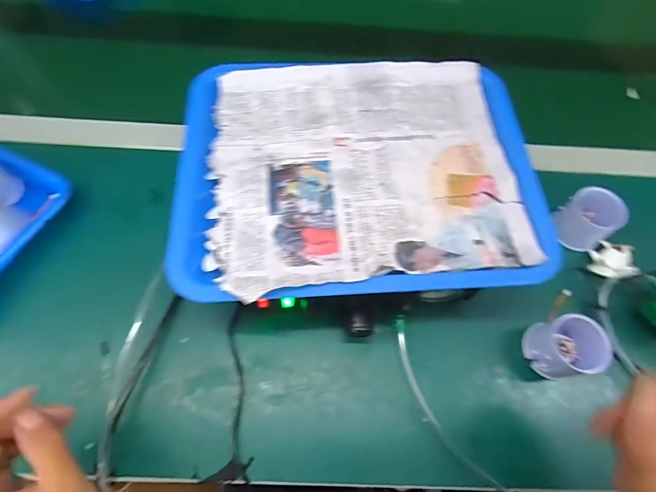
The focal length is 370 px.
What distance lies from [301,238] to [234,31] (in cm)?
63.6

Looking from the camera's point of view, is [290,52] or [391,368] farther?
[290,52]

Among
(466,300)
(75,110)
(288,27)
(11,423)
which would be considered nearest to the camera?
(11,423)

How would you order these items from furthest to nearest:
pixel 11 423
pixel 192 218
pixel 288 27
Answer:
pixel 288 27 → pixel 192 218 → pixel 11 423

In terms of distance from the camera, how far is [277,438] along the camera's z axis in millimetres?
341

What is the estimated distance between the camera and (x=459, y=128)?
383 millimetres

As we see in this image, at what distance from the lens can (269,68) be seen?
409mm

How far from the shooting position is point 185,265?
31.3cm

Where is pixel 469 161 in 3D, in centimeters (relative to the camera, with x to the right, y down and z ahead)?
(14.1, -8.4, 36.7)

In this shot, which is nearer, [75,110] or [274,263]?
[274,263]

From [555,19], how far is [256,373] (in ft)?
3.269

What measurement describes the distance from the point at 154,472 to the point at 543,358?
0.366 metres

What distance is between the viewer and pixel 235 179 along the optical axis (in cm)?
35.5

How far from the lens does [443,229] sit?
33.3cm

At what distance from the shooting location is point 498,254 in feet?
1.048

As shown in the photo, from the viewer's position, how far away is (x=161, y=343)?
0.374 metres

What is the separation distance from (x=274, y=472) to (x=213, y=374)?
10.3 cm

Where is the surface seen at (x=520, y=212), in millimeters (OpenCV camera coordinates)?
(179, -31, 338)

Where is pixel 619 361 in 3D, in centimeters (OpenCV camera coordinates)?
(29.2, 11.6, 36.2)

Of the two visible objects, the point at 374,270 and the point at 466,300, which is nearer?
the point at 374,270

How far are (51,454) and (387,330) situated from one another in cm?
27.8

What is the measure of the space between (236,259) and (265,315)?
0.278 ft

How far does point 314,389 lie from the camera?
0.354 metres
